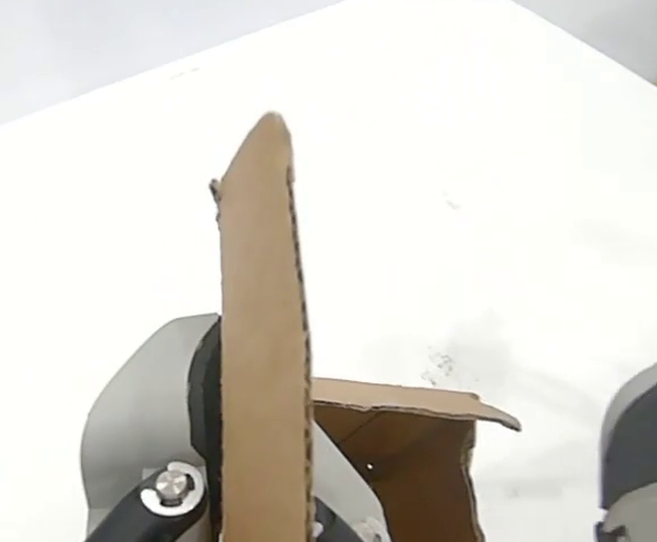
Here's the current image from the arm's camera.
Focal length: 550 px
1. Which has more distance from the camera: the spot at <430, 91> or the spot at <402, 218>?
the spot at <430, 91>
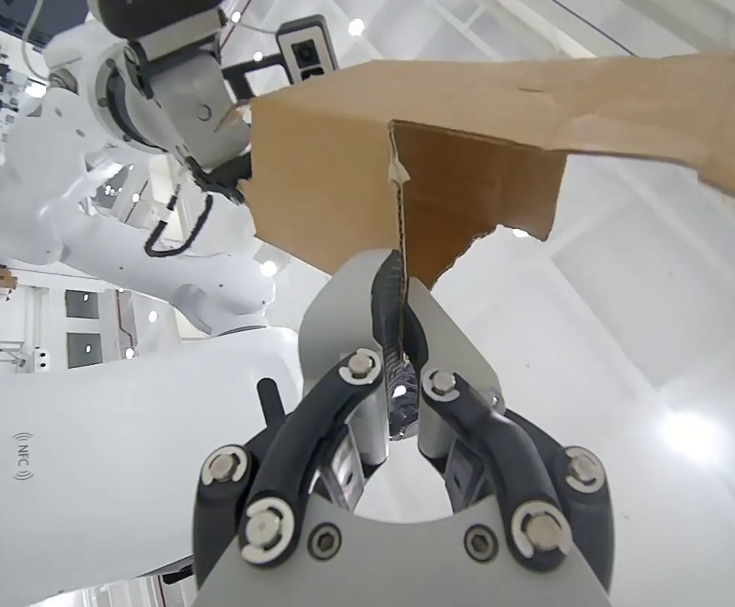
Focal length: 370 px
2. Which has more distance from the camera: the spot at <341, 436> or the spot at <710, 404>?
the spot at <710, 404>
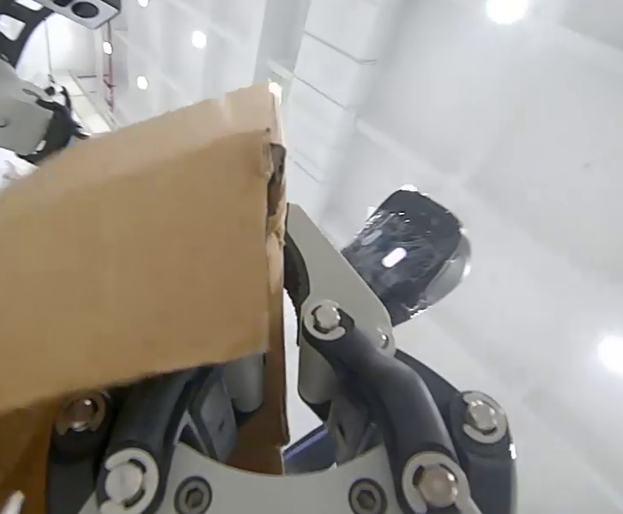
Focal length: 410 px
3. Which has more distance from the camera: the spot at <427, 428> or the spot at <471, 354>?
the spot at <471, 354>
